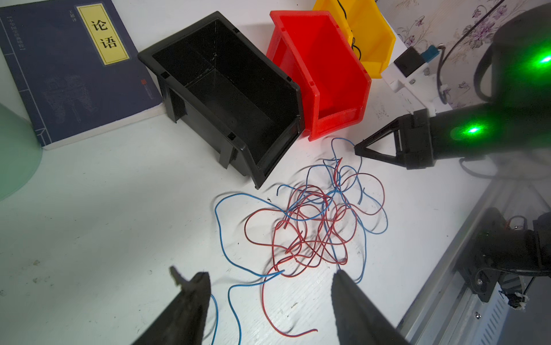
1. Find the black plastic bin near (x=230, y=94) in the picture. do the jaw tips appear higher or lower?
Lower.
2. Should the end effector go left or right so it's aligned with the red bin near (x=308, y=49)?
Right.
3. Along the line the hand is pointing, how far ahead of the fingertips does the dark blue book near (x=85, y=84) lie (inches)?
About 7.4 inches.
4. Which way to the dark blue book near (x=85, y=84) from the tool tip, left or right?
Left.
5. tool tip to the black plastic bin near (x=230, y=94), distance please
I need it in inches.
About 10.6 inches.
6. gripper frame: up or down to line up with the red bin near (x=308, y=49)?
Up.
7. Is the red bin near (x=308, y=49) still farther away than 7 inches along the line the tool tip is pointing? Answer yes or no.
Yes.
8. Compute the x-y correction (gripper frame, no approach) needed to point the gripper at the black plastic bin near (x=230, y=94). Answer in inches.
Left by 2.5 inches and up by 2.0 inches.
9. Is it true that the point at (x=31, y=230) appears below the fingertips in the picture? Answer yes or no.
No.
